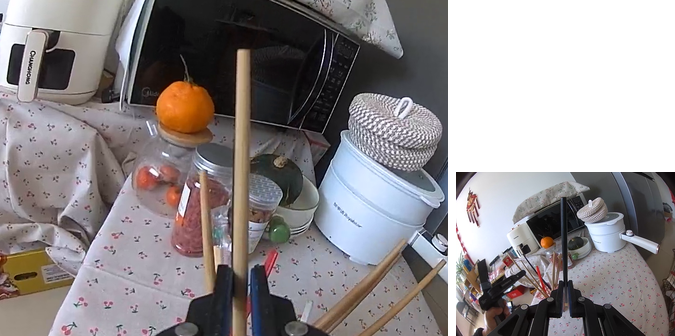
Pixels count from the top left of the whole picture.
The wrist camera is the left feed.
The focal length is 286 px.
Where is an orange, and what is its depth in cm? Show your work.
Location: (184, 106)
Edges: (168, 128), (202, 87)
Size in the image = sqrt((202 - 168)**2 + (128 - 87)**2) = 53 px
Actual size ~ 7.3 cm
Depth = focal length * actual size / size in the image = 286 * 7.3 / 53 = 39.4 cm
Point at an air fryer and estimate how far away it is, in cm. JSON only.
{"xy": [59, 32], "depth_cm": 33.9}
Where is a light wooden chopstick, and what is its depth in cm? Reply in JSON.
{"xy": [240, 171], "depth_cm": 13.7}
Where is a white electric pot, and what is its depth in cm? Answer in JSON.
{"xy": [379, 213], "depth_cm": 42.7}
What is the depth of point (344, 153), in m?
0.469
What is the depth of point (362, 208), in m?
0.440
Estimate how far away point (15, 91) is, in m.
0.359
